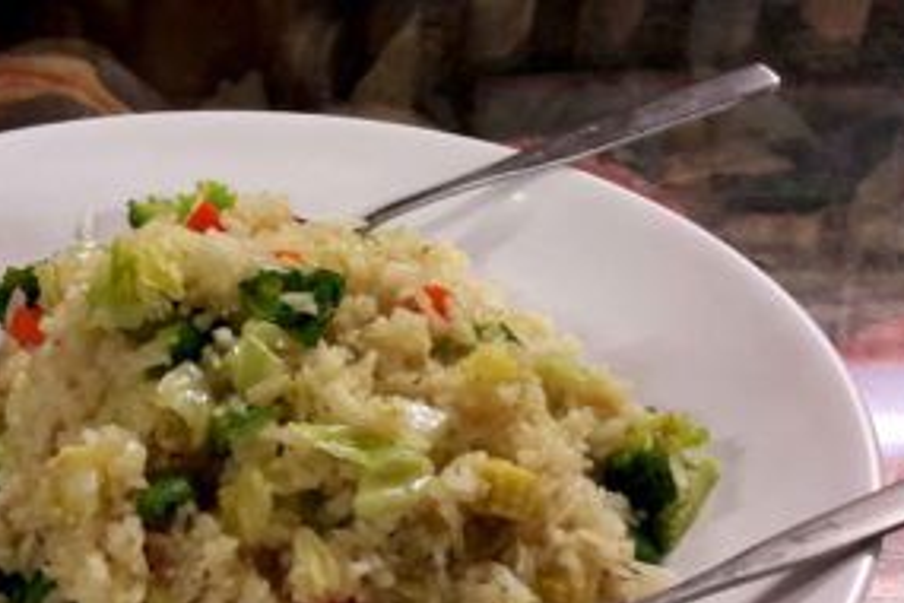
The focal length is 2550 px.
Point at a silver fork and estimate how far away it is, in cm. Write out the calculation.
Position in the image: (597, 134)
Endpoints: (366, 220), (775, 74)
Size in the image = √((775 − 366)² + (220 − 74)²) = 434 px
Actual size ≈ 10.2 cm
Distance from the camera = focal length × actual size / size in the image = 2550 × 10.2 / 434 = 59.9 cm
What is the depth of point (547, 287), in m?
0.585
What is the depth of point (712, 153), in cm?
69.4
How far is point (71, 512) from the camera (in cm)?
48.6
